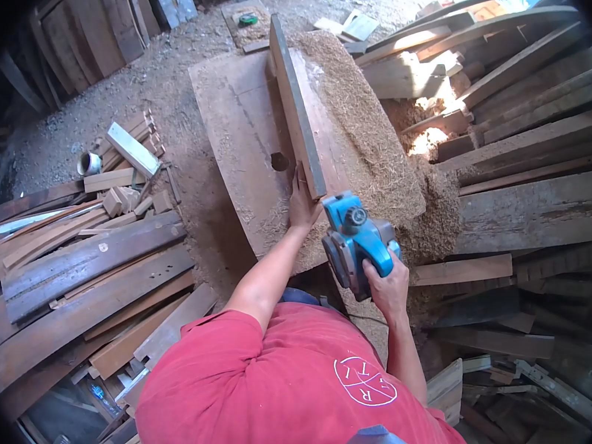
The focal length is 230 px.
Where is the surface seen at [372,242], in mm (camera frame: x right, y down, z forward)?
(148, 40, 426)

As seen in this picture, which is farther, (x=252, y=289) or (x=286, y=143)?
(x=286, y=143)

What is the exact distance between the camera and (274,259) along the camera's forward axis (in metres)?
0.474

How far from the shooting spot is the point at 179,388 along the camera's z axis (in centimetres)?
14.6

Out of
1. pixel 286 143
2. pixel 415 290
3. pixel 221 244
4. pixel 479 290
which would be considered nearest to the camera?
pixel 286 143

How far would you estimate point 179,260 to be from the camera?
3.960 ft

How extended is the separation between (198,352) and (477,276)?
4.038ft

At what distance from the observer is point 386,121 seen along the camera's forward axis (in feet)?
2.473

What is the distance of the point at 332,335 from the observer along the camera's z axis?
34.6 centimetres

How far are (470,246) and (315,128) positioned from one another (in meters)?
0.888

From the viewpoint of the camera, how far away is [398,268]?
1.290 ft

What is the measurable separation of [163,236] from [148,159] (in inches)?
20.52

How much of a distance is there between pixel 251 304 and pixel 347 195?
31.8 centimetres

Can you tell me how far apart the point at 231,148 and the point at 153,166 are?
868 millimetres

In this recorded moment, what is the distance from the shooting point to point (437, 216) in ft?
3.101

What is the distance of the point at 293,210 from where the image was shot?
625 mm

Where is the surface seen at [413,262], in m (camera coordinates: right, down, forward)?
(0.631, 0.216, 1.100)

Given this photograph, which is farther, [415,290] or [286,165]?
[415,290]

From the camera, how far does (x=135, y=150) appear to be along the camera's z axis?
3.894ft

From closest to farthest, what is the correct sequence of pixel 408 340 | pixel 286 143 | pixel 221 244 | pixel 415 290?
pixel 408 340, pixel 286 143, pixel 415 290, pixel 221 244

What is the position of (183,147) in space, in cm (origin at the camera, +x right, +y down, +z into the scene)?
(-75.7, -50.3, 134.3)

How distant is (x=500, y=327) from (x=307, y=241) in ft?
4.641
